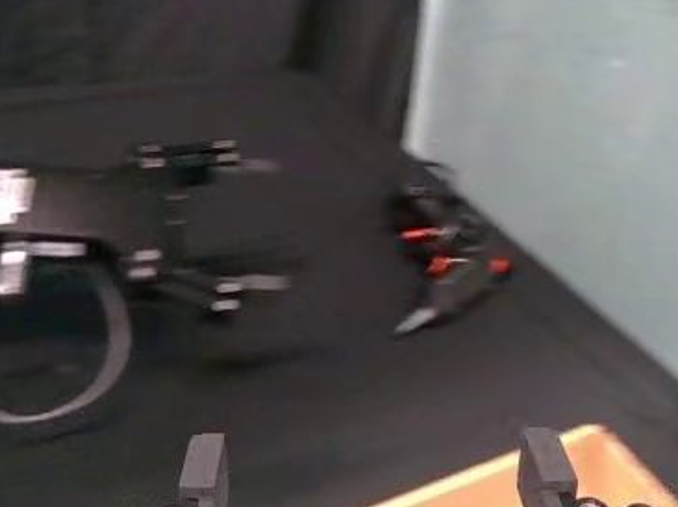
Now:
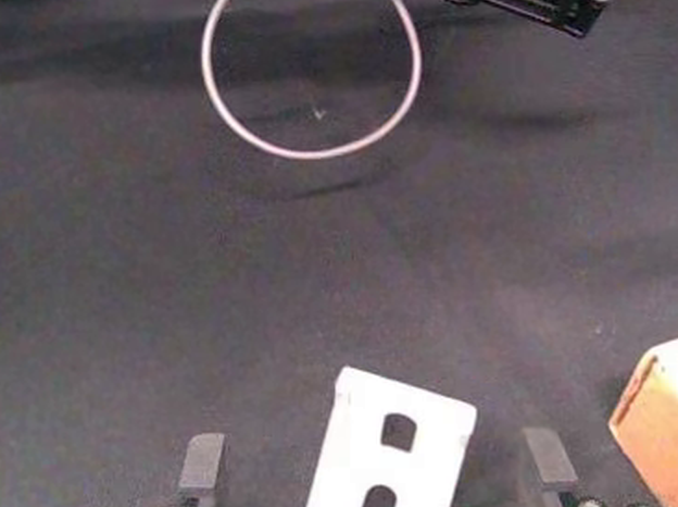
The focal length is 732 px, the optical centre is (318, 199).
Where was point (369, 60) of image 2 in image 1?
hidden
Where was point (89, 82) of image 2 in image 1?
out of view
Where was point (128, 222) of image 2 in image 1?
out of view
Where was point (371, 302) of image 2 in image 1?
out of view
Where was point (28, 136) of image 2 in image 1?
out of view
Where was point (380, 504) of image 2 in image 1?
out of view
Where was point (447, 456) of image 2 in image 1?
out of view
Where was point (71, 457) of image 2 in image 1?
out of view
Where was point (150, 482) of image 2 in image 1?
out of view
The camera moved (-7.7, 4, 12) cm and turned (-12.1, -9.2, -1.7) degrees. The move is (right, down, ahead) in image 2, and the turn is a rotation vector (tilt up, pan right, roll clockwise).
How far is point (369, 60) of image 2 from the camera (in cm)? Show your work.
In image 1: hidden, so can't triangulate
Depth ~ 36.2 cm
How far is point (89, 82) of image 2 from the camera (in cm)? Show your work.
In image 1: out of view, so can't triangulate
Depth ~ 34.0 cm
